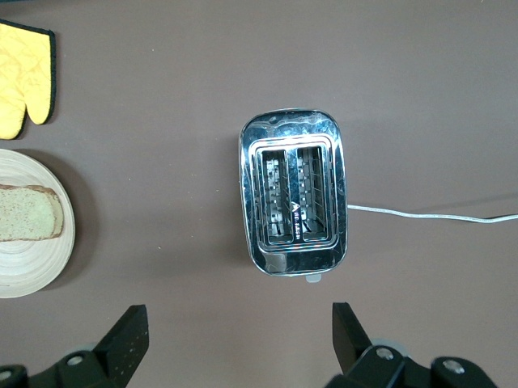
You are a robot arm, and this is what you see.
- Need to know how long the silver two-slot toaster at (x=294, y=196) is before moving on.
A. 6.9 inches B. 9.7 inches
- B. 9.7 inches
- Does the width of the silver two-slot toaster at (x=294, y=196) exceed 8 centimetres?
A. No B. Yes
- B. Yes
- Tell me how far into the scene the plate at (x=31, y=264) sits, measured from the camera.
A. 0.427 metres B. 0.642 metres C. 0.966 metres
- B. 0.642 metres
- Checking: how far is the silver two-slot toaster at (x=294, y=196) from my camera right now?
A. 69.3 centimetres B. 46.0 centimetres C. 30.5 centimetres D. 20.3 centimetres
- B. 46.0 centimetres
